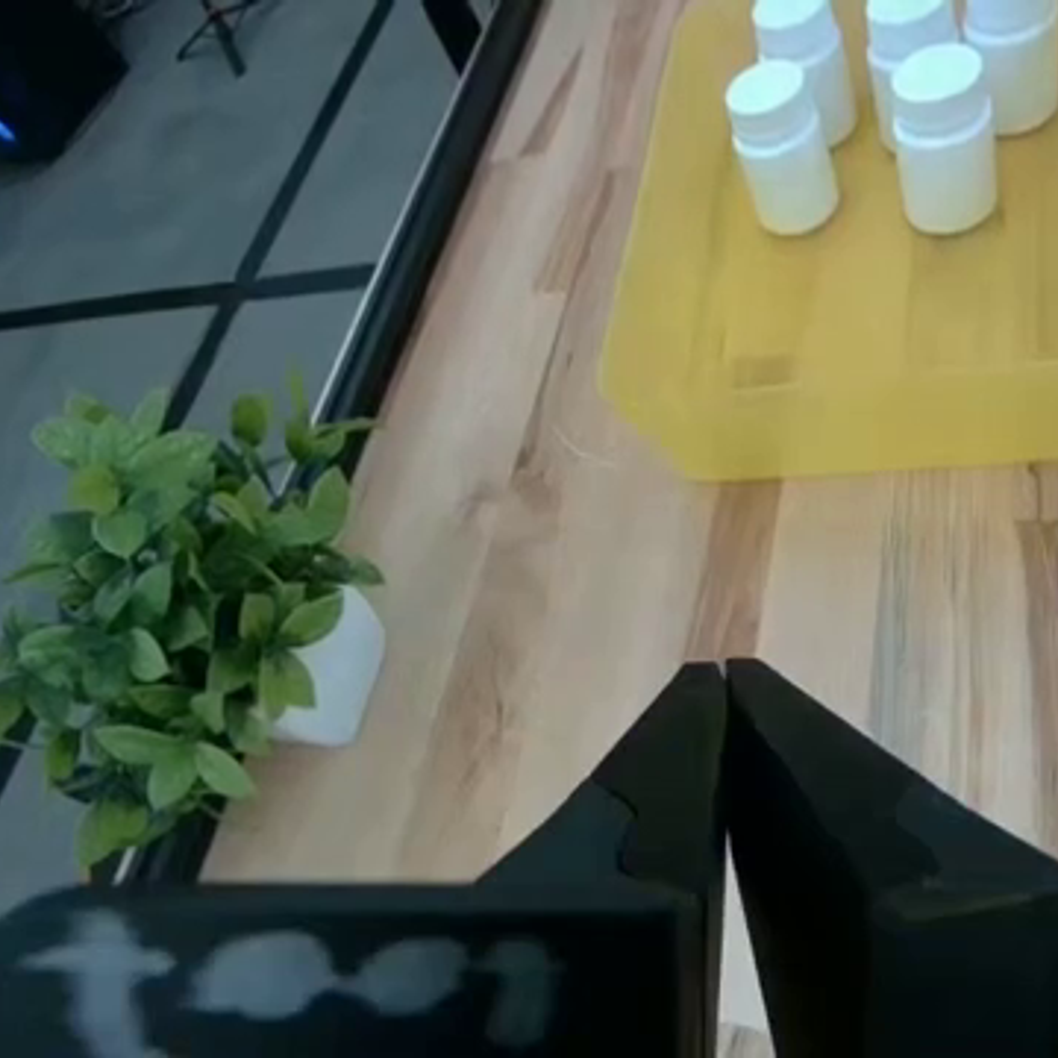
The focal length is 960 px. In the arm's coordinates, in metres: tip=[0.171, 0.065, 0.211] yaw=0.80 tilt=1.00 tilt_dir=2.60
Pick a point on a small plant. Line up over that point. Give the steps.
Small plant: pixel (189, 568)
Going straight down, the gripper lands at: (929, 1007)
Error right in the picture ≈ -0.211 m
Error up in the picture ≈ 0.127 m
Picture right, in the arm's axes = (cos(yaw), sin(yaw)) = (cos(0.80), sin(0.80)) = (0.697, 0.717)
Picture up, in the arm's axes = (-sin(yaw), cos(yaw)) = (-0.717, 0.697)
Move = error right × picture right + error up × picture up = -0.211 × (0.697, 0.717) + 0.127 × (-0.717, 0.697) = (-0.238, -0.063) m
Target = tip + move = (0.171, 0.065) + (-0.238, -0.063) = (-0.067, 0.002) m
Distance to move = √((-0.238)² + (-0.063)²) = 0.246 m
Already lined up (within 0.02 m)? 0.246 ≥ 0.02, so no
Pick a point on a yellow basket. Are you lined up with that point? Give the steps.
Yellow basket: pixel (862, 348)
Going straight down, the gripper lands at: (929, 1007)
Error right in the picture ≈ 0.015 m, ignoring height (the point only appears left of the landing spot because of the viewpoint)
Error up in the picture ≈ 0.257 m
Picture right, in the arm's axes = (cos(yaw), sin(yaw)) = (cos(0.80), sin(0.80)) = (0.697, 0.717)
Picture up, in the arm's axes = (-sin(yaw), cos(yaw)) = (-0.717, 0.697)
Move = error right × picture right + error up × picture up = 0.015 × (0.697, 0.717) + 0.257 × (-0.717, 0.697) = (-0.174, 0.190) m
Target = tip + move = (0.171, 0.065) + (-0.174, 0.190) = (-0.003, 0.255) m
Distance to move = √((-0.174)² + 0.190²) = 0.258 m
Lined up (within 0.02 m)? 0.258 ≥ 0.02, so no
